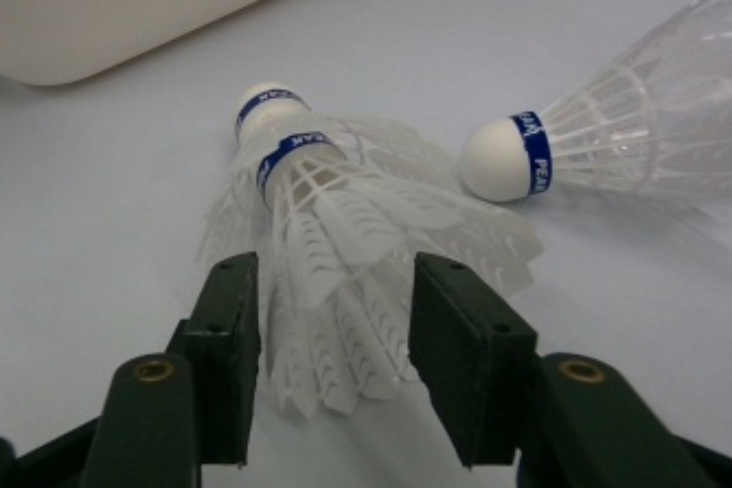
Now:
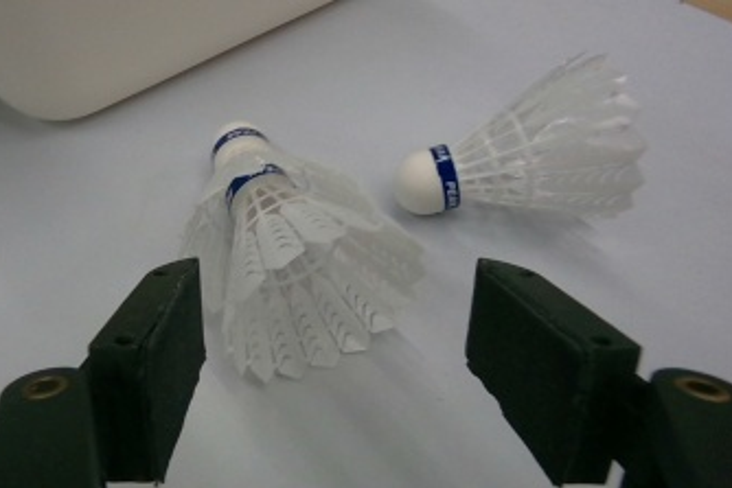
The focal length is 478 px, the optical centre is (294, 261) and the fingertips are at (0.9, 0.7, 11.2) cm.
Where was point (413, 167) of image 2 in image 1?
[489, 140]
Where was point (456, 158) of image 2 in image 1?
[548, 128]
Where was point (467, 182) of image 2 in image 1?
[562, 159]
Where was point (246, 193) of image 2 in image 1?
[288, 167]
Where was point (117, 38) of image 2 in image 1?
out of view
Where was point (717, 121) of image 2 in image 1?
out of view
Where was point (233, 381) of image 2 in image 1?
[268, 416]
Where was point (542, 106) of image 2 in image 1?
[672, 56]
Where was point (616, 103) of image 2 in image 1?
out of view
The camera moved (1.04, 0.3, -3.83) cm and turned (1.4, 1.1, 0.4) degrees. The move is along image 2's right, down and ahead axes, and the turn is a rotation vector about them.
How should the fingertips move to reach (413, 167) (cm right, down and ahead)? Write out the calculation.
Match in image 1: (489, 140)
Lens distortion: small
Without the rotation = (489, 140) rotated by (-1.4, -1.1, -0.4) degrees = (476, 152)
Disparity in x = 476 - 413 = 63 px
Pixels from centre = 476 - 294 = 182 px
Depth = (focal length × move right - pixels from centre × move ahead) / disparity = (478 × 1.04 - 182 × (-3.83)) / 63 = (497.12 - (-697.06)) / 63 = 1194.18 / 63 = 19.0 cm
Right of the camera = (x - centre x) × depth / focal length = (413 - 294) × 19.0 / 478 = 4.7 cm
Down from the camera = (y - centre y) × depth / focal length = (167 - 261) × 19.0 / 478 = -3.7 cm
From the fingertips = (right, down, depth) - fingertips = (4.7, -3.7, 19.0) - (0.9, 0.7, 11.2) = (3.8, -4.4, 7.8) cm
Is that point where the fingertips would close? no
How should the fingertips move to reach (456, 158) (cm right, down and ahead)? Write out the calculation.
Match in image 1: (548, 128)
Lens distortion: small
Without the rotation = (548, 128) rotated by (-1.4, -1.1, -0.4) degrees = (534, 140)
Disparity in x = 534 - 456 = 78 px
Pixels from centre = 534 - 294 = 240 px
Depth = (focal length × move right - pixels from centre × move ahead) / disparity = (478 × 1.04 - 240 × (-3.83)) / 78 = (497.12 - (-919.2)) / 78 = 1416.32 / 78 = 18.2 cm
Right of the camera = (x - centre x) × depth / focal length = (456 - 294) × 18.2 / 478 = 6.2 cm
Down from the camera = (y - centre y) × depth / focal length = (158 - 261) × 18.2 / 478 = -3.9 cm
From the fingertips = (right, down, depth) - fingertips = (6.2, -3.9, 18.2) - (0.9, 0.7, 11.2) = (5.3, -4.6, 7.0) cm
Is that point where the fingertips would close? no
